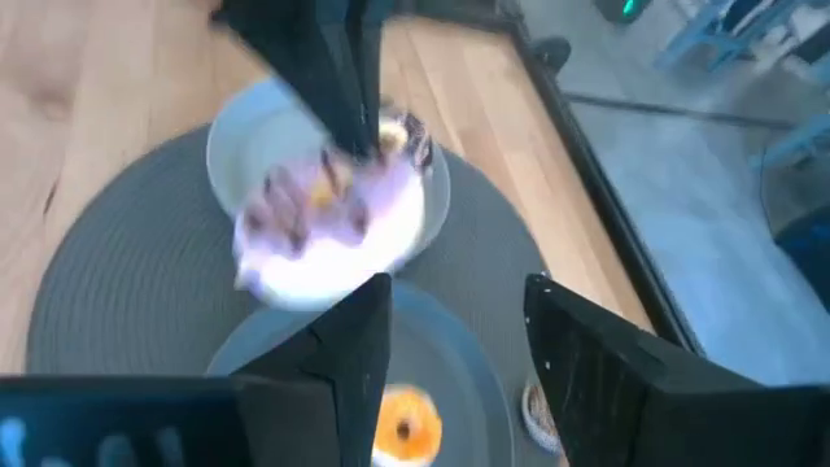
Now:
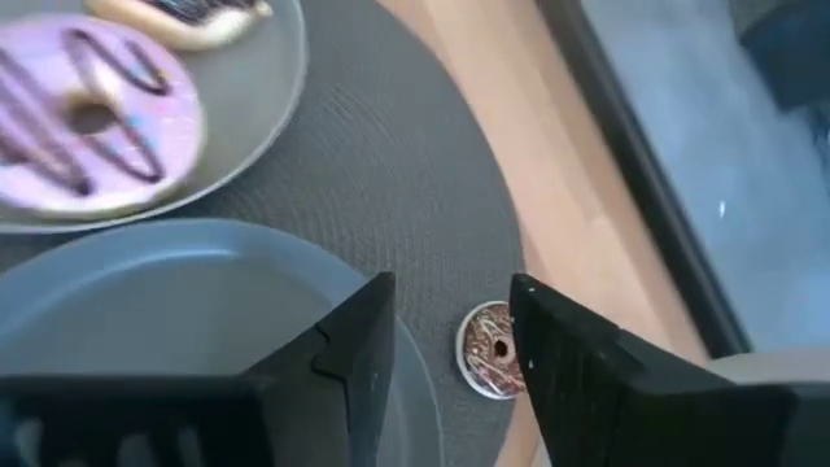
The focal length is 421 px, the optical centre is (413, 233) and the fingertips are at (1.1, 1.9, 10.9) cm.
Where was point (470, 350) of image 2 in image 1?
[534, 408]
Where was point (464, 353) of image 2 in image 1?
[529, 412]
